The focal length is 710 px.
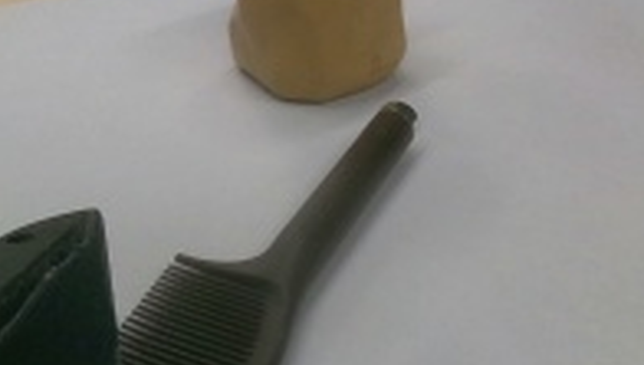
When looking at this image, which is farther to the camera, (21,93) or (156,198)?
(21,93)

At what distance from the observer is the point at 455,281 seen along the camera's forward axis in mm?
242

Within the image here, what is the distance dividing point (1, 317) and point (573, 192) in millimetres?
255

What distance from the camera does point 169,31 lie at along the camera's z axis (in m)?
0.39

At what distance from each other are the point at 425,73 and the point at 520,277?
15.1cm

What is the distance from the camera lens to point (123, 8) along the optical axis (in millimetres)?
410

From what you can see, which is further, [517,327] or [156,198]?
[156,198]

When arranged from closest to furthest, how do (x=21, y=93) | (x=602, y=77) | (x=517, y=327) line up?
(x=517, y=327)
(x=21, y=93)
(x=602, y=77)

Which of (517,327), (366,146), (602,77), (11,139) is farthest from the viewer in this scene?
(602,77)

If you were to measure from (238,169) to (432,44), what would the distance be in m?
0.16

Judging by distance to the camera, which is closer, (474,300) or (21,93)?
(474,300)

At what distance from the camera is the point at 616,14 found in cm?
44.9

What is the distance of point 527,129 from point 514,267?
99 millimetres

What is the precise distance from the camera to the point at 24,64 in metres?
0.35

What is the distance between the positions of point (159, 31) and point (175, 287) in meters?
0.21

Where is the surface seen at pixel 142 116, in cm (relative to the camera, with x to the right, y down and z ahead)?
(-7.7, -2.9, 31.7)

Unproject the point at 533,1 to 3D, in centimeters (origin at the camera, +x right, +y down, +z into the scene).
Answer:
(13.9, -11.8, 45.7)

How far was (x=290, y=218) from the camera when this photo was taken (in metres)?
0.25

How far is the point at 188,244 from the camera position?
0.25m

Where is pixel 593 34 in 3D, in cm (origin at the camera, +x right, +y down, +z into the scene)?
(16.4, -8.9, 42.0)

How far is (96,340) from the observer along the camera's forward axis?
0.283 ft

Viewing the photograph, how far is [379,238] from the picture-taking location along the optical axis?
0.26 m

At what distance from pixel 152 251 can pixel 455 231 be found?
0.11 metres
